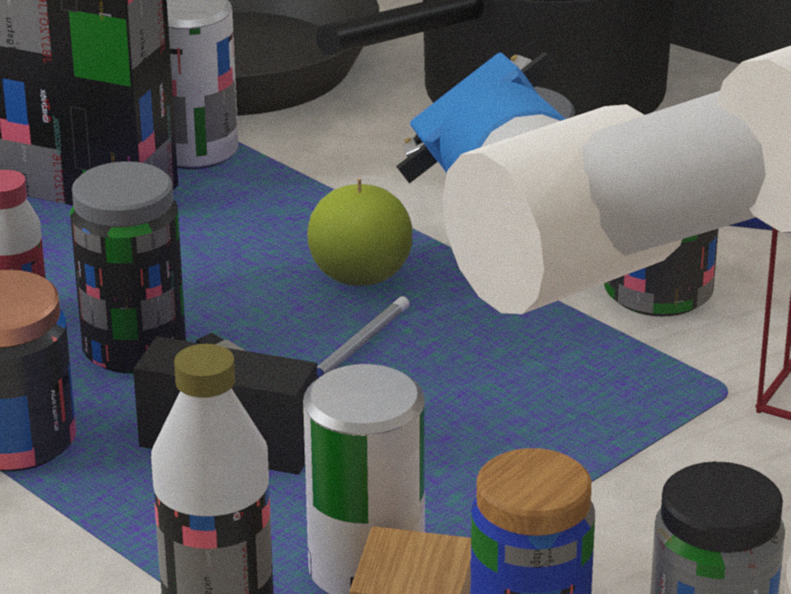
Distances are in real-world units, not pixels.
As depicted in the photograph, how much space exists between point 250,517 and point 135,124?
0.510 m

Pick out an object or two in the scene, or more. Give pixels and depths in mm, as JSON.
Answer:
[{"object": "jar", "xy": [718, 532], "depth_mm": 1108}]

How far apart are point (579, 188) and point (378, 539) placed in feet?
0.719

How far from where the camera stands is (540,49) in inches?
68.35

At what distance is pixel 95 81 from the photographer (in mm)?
1623

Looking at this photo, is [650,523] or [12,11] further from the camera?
[12,11]

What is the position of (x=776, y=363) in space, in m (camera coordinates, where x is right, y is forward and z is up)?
(0.248, 1.503, -0.043)

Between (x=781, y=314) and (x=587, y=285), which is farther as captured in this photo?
(x=781, y=314)

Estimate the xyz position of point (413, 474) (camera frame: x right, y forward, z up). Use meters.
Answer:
(0.010, 1.258, -0.097)

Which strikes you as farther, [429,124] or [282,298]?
[282,298]

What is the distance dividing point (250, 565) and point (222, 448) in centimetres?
7.4

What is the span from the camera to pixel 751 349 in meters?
1.518

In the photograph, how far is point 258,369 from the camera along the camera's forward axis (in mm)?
1392

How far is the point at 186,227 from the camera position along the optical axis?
1660 millimetres

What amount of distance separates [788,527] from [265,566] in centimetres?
32.8

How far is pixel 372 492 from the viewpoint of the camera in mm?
1248

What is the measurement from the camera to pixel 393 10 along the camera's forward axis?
5.456 ft

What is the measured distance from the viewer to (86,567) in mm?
1324
